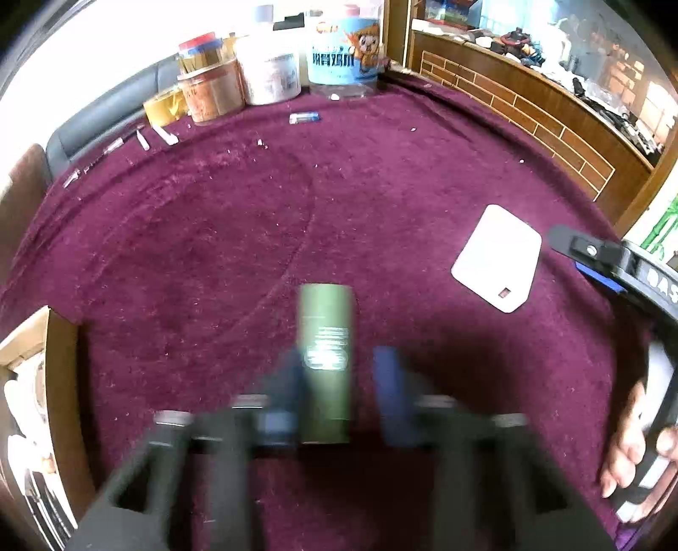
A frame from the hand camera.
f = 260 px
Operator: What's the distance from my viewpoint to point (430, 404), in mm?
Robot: approx. 76 mm
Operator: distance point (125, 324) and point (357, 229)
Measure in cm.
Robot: approx. 17.9 cm
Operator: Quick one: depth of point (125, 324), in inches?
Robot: approx. 5.3 in
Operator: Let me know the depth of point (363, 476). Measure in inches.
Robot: approx. 3.9 in
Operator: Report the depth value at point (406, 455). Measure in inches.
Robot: approx. 4.1 in
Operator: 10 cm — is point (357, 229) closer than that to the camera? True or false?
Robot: false
